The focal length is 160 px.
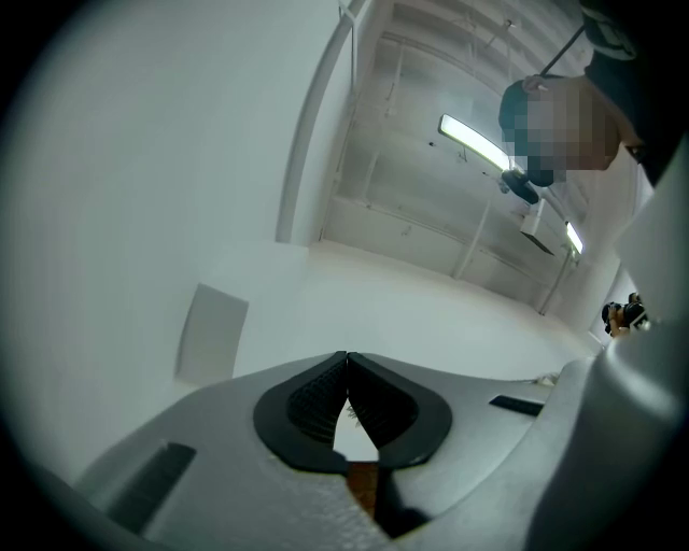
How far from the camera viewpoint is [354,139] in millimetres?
1530

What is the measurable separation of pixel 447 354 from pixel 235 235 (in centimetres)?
100.8

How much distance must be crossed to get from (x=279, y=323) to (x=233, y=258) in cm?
28.6

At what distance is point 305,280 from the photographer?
919mm

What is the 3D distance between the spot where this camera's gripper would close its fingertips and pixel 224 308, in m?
0.35

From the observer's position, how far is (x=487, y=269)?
1938 millimetres

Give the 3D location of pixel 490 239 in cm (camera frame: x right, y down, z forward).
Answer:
(215.4, -46.9, 191.3)

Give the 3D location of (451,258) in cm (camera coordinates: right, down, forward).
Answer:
(137.5, -15.8, 187.4)

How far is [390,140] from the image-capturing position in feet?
5.16

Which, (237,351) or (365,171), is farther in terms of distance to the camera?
(365,171)

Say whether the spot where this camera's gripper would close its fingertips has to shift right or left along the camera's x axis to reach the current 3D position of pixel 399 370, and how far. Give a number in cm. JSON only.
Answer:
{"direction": "right", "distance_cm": 2.2}

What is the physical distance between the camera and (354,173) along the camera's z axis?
1.71m

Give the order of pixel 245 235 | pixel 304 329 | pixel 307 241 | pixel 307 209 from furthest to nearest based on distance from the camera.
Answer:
pixel 307 241, pixel 307 209, pixel 304 329, pixel 245 235

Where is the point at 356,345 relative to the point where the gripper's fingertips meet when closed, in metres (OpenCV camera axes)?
(0.039, 0.237, 0.484)

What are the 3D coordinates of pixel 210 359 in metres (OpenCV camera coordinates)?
(-0.301, 0.200, 0.276)

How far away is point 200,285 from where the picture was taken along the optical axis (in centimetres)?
32.4

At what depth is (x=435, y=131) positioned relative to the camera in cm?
147.8

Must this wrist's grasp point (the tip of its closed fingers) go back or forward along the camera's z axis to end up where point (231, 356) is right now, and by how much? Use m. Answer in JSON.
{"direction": "forward", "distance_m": 0.179}

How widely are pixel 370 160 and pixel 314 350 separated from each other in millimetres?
1852

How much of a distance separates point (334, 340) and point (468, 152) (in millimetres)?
2589

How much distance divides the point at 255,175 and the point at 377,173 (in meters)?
1.69

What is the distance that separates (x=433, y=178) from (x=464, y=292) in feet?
4.67

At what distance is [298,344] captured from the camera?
20.46 inches

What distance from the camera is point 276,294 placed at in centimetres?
49.0

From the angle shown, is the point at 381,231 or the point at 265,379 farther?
the point at 381,231

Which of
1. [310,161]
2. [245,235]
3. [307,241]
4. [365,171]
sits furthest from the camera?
[365,171]

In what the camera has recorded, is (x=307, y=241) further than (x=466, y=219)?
No
